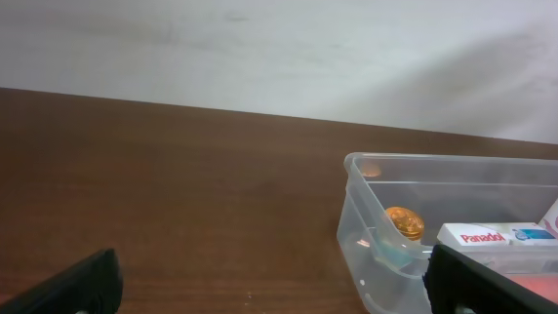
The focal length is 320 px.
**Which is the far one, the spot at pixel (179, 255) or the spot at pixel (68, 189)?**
The spot at pixel (68, 189)

